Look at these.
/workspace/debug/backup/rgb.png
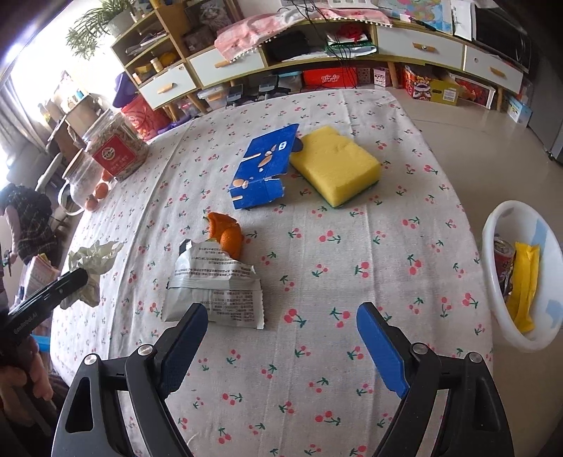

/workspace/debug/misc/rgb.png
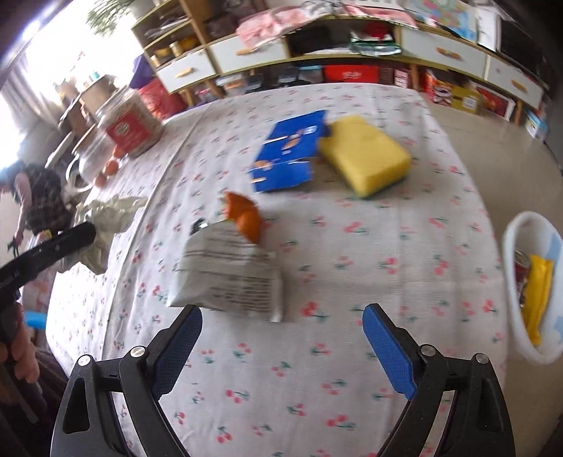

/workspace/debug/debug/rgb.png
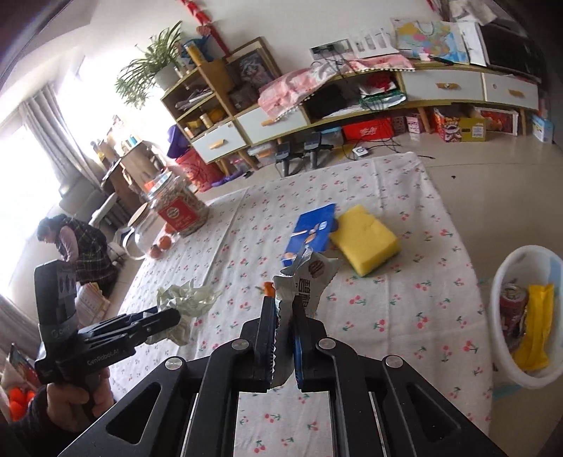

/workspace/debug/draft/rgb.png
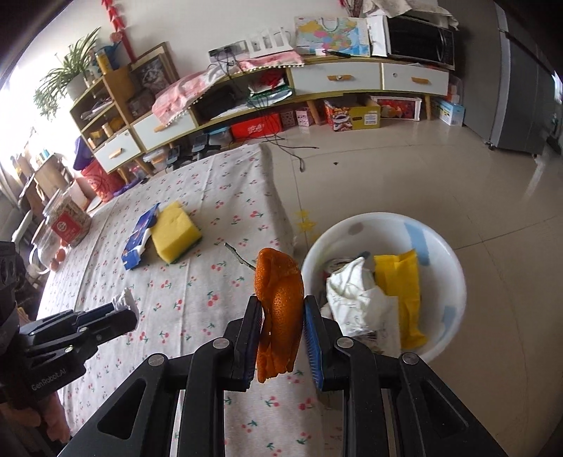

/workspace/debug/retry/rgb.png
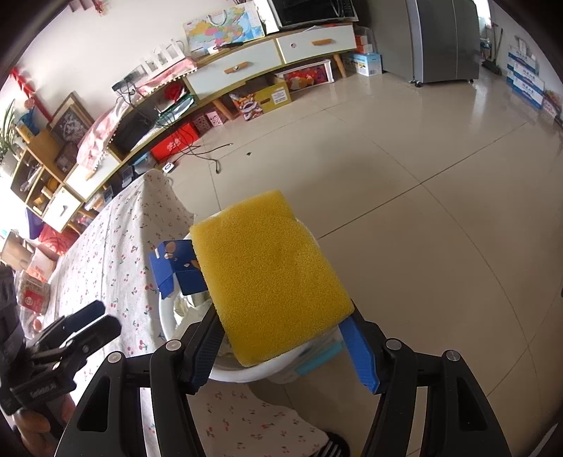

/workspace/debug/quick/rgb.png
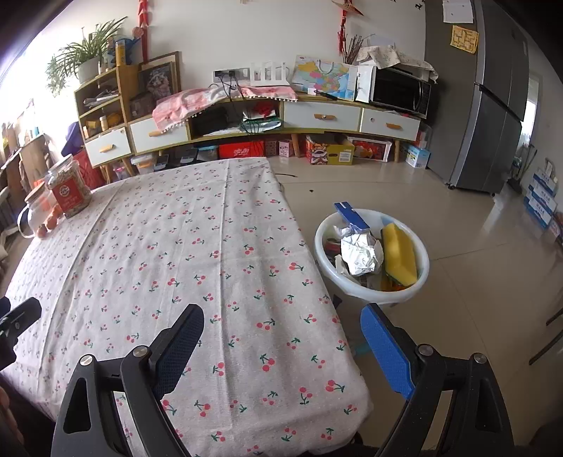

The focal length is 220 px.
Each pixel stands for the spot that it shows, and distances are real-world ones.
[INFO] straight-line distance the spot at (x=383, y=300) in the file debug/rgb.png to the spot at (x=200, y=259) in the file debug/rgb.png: 0.34 meters
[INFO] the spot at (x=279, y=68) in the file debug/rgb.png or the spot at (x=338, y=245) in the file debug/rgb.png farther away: The spot at (x=279, y=68) in the file debug/rgb.png
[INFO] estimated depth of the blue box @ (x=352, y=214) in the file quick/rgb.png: 0.29 meters
